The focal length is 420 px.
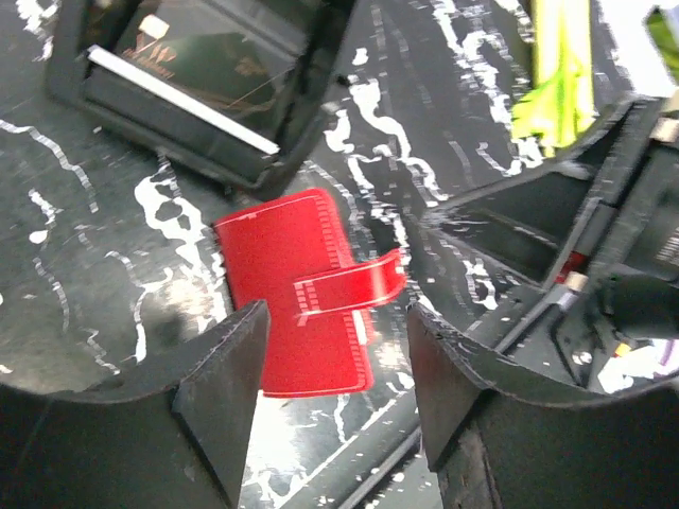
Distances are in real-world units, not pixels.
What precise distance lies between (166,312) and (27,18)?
0.547 ft

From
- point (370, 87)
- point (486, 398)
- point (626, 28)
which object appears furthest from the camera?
point (626, 28)

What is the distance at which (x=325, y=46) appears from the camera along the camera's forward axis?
0.780ft

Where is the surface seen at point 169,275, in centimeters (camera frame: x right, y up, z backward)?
(-9.5, -0.9, -22.9)

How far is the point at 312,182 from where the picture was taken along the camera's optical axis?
0.279 meters

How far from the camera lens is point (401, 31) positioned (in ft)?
1.098

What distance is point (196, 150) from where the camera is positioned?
0.689 ft

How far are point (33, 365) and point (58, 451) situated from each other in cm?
19.2

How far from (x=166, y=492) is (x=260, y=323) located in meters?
0.068

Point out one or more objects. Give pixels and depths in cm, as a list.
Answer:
- white strip (180,99): 18.2 cm

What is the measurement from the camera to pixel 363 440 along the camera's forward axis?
277 mm

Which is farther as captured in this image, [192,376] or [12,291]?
[12,291]

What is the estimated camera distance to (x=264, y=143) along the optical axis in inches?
7.81

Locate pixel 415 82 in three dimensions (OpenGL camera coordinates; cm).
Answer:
(6.0, 14.3, -33.5)

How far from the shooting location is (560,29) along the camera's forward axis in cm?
40.6

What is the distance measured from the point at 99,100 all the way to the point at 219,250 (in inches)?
3.79

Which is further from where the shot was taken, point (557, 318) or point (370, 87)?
point (557, 318)

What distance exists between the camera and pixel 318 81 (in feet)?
0.734
